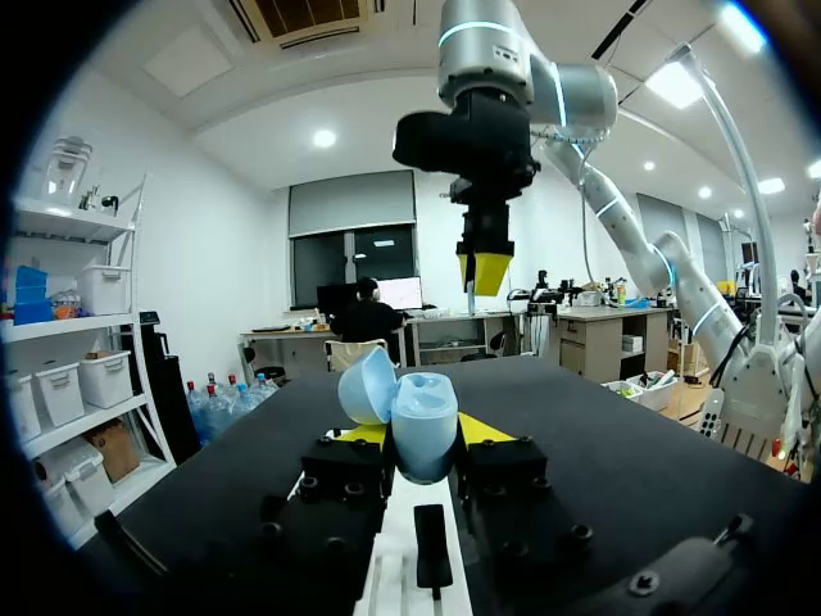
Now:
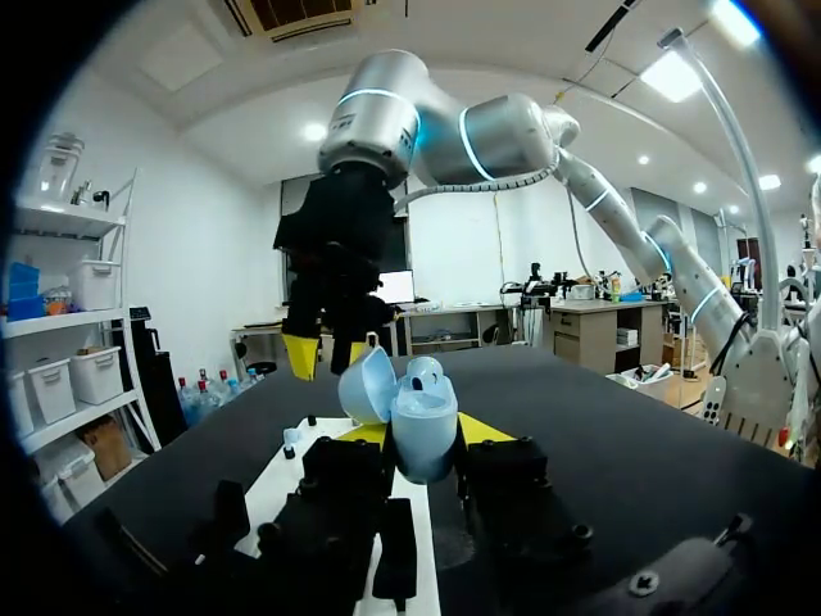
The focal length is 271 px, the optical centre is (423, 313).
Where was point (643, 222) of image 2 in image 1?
[649, 233]
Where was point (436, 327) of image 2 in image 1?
[444, 334]
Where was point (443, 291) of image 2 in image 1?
[450, 298]
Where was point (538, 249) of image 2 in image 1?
[545, 256]
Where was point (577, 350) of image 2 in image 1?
[583, 358]
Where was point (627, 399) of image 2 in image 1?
[627, 410]
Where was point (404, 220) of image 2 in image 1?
[412, 226]
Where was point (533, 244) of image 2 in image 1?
[540, 251]
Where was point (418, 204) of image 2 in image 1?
[427, 210]
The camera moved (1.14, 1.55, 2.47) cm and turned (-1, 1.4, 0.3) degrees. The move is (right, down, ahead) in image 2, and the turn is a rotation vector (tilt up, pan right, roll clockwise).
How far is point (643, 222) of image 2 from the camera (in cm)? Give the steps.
In image 1: (649, 233)
Lens distortion: too large to triangulate
Depth by eye: about 277.7 cm
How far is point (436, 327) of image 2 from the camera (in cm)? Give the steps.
In image 1: (444, 334)
Lens distortion: small
Without the rotation = (444, 334) rotated by (1, -1.4, -0.3) degrees = (437, 329)
Shift in y = 329 - 327 = 2 px, too small to triangulate
Depth by eye: about 268.9 cm
